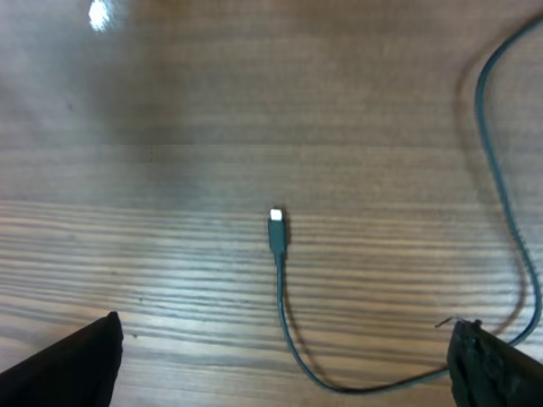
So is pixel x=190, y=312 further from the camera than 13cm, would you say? yep
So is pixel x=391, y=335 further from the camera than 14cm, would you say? yep
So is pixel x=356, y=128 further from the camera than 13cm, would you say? yep
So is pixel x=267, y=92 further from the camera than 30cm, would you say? nope
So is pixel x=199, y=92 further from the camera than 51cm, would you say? nope
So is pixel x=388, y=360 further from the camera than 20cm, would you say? yep
